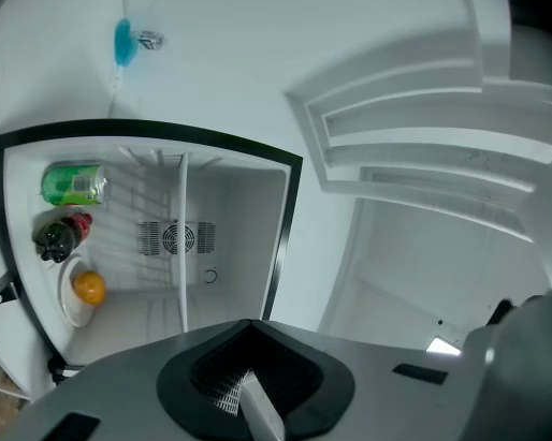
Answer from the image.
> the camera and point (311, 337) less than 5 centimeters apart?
No
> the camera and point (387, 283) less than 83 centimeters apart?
No
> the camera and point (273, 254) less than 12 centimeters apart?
No
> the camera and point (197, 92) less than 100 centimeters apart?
Yes
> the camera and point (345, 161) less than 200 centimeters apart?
Yes
